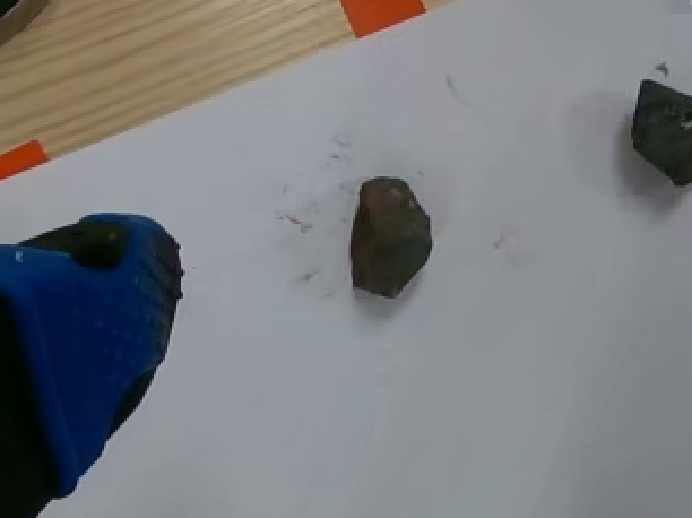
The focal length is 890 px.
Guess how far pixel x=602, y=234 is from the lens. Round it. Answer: ~23 cm
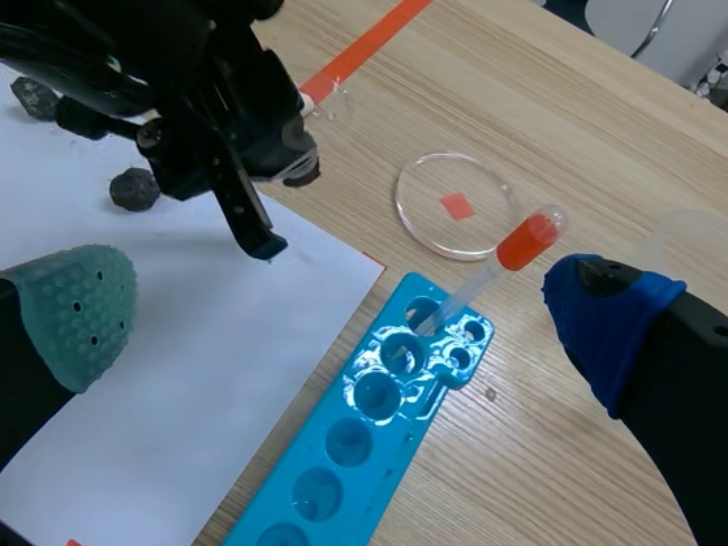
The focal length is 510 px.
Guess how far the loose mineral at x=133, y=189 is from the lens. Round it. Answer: ~30 cm
